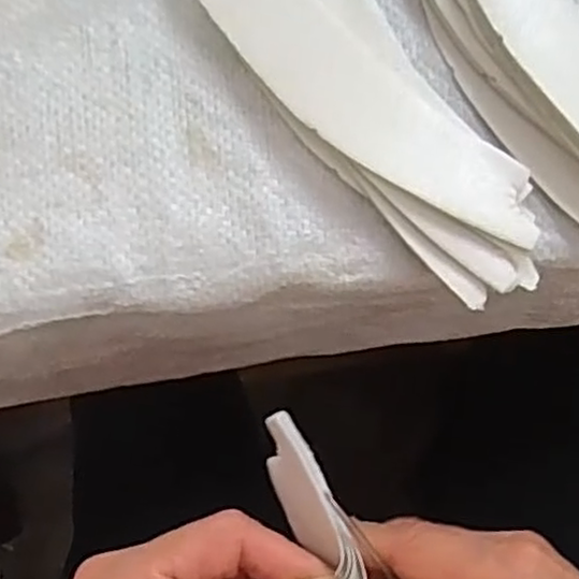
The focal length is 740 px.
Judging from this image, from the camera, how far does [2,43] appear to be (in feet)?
0.967

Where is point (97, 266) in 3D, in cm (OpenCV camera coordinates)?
(-6.6, -0.6, 27.7)

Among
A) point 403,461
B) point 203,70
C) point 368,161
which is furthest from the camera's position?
point 403,461

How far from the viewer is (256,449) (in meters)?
0.905

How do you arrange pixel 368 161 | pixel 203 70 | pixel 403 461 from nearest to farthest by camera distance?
pixel 368 161, pixel 203 70, pixel 403 461

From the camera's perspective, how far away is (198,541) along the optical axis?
0.708 ft

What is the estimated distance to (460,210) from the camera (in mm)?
257

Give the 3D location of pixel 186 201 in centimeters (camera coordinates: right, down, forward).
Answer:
(-3.5, -3.0, 27.9)

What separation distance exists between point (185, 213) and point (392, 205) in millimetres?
75

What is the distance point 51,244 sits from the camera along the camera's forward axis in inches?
11.01

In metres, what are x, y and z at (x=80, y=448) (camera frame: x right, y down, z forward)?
(-0.253, 0.199, 0.936)

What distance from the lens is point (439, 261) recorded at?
0.258 metres

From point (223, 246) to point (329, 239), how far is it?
1.49 inches

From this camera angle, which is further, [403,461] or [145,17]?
[403,461]

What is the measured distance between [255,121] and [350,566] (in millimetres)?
162

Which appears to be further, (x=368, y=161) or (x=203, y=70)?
(x=203, y=70)

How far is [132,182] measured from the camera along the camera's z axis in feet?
0.927

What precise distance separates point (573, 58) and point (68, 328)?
0.208m

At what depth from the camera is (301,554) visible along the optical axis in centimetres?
21.6

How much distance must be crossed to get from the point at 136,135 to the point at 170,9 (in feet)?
0.160

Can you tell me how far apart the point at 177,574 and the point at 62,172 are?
0.493 ft

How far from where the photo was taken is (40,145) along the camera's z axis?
287mm
